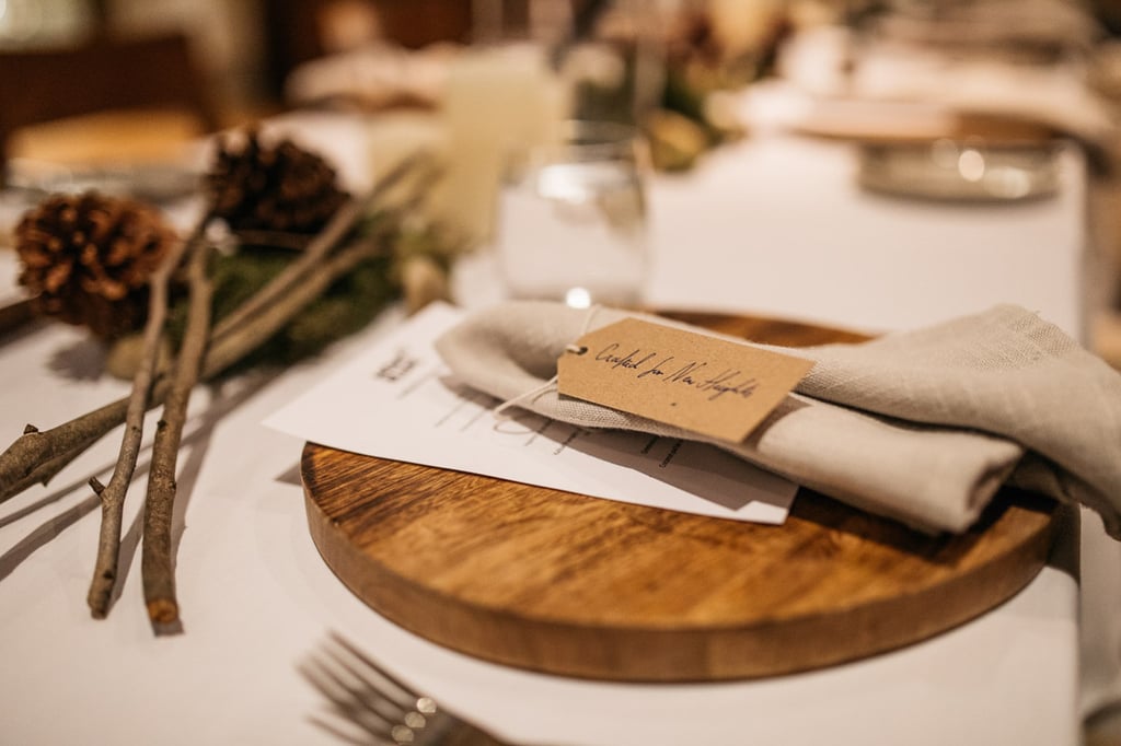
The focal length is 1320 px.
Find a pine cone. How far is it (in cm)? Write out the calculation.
Position in the image: (92, 259)
Edge pixels: (14, 235), (149, 277)
Span in pixels = √((149 − 14)² + (277 − 235)²) = 141 px
Real span ≈ 6.4 cm
Distance = focal length × real span / span in pixels = 1320 × 6.4 / 141 = 59.9 cm
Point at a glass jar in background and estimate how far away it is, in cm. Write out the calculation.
Position in the image: (575, 218)
Edge pixels: (557, 298), (600, 121)
Span in pixels = √((600 − 557)² + (298 − 121)²) = 182 px
Real span ≈ 9.1 cm
Distance = focal length × real span / span in pixels = 1320 × 9.1 / 182 = 66.0 cm
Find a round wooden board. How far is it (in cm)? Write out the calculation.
Position in the image: (655, 566)
Edge pixels: (313, 538), (1025, 583)
Span in pixels = √((1025 − 313)² + (583 − 538)²) = 713 px
Real span ≈ 23.2 cm
Distance = focal length × real span / span in pixels = 1320 × 23.2 / 713 = 43.0 cm
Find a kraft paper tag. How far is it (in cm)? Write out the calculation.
Position in the image: (679, 376)
Edge pixels: (557, 361), (790, 389)
Span in pixels = √((790 − 557)² + (389 − 361)²) = 235 px
Real span ≈ 8.6 cm
Distance = focal length × real span / span in pixels = 1320 × 8.6 / 235 = 48.3 cm
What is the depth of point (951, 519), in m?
0.42
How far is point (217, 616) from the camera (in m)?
0.45
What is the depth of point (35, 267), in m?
0.59
